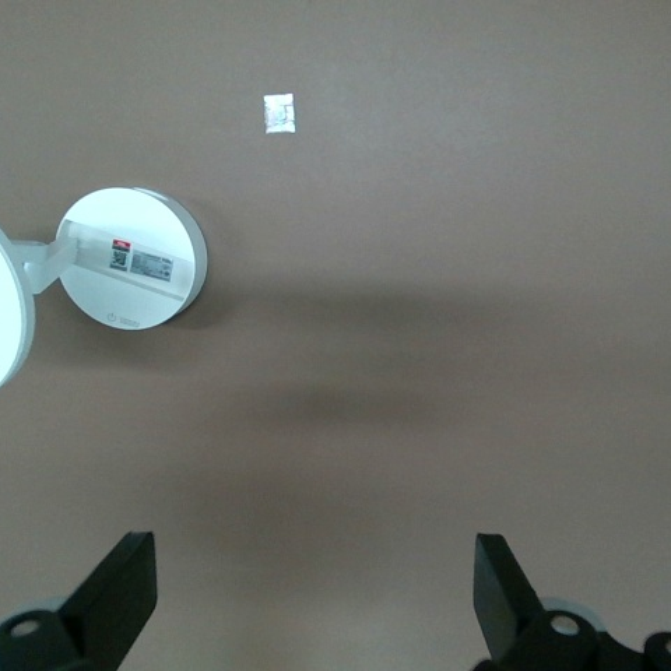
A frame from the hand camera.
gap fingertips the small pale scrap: 38 centimeters
